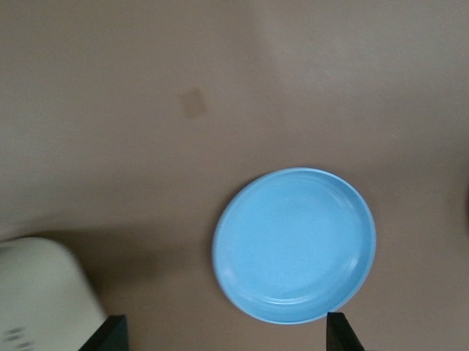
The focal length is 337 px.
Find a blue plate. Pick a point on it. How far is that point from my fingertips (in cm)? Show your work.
Where the fingertips would meet: pixel (229, 321), depth ≈ 16.4 cm
Blue plate: pixel (294, 246), depth ≈ 42.1 cm
Forward = object depth - fingertip depth = 42.1 - 16.4 = 25.7 cm
Right of the fingertips ≈ 6.5 cm
Down from the fingertips ≈ 0.3 cm
Straight-line distance = √(forward² + right² + down²) = √(25.7² + 6.5² + 0.3²) = 26.5 cm
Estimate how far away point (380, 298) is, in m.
0.466
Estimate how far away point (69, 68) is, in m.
0.344
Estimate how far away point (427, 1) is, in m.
0.391
